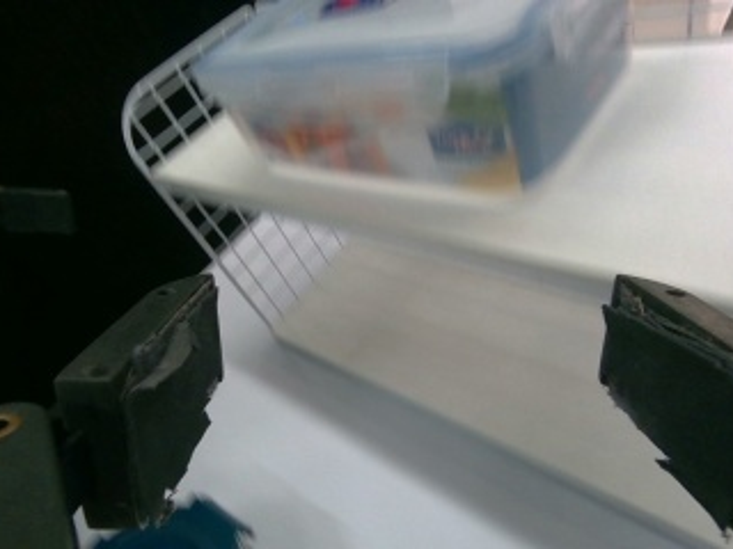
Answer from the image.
- Which of the spot at pixel column 298, row 131 or the spot at pixel column 514, row 163 is the shorter distance from the camera? Tell me briefly.
- It looks like the spot at pixel column 514, row 163 is nearer.
- Depth to the spot at pixel column 111, row 193, please. Report lengths in cm. Tell me briefly.
- Approximately 118.5 cm.
- Depth to the spot at pixel column 321, row 117, please. Report lengths in cm. Tell me briefly.
- Its depth is about 22.2 cm.
- In this picture, how far from the camera is the spot at pixel column 42, row 259? Report lengths in cm. Tell me briefly.
- Roughly 111.8 cm.
